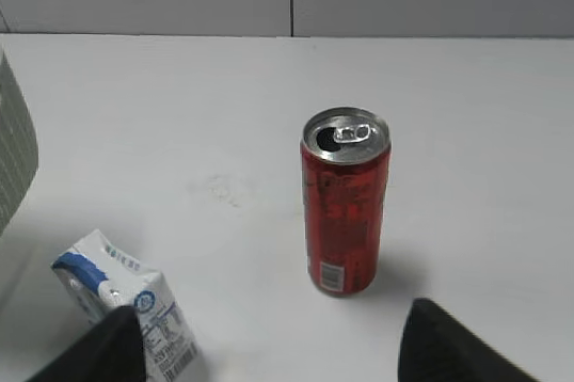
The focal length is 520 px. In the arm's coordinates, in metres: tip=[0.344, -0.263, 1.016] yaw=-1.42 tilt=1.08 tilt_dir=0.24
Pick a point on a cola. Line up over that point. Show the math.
Cola: at (346, 202)
Where the gripper would land: below the image
Offset right in the image ~ 0.025 m
Offset up in the image ~ 0.160 m
Image right, in the arm's axes = (cos(yaw), sin(yaw)) = (cos(-1.42), sin(-1.42)) = (0.150, -0.989)
Image up, in the arm's axes = (-sin(yaw), cos(yaw)) = (0.989, 0.150)
Move = offset right * image right + offset up * image up = 0.025 * (0.150, -0.989) + 0.160 * (0.989, 0.150) = (0.162, -0.001) m
Target = tip + move = (0.344, -0.263) + (0.162, -0.001) = (0.506, -0.264) m
Length of the move = sqrt(0.162**2 + (-0.001)**2) = 0.162 m
Already lined up (within 0.02 m)? 0.162 >= 0.02, so no
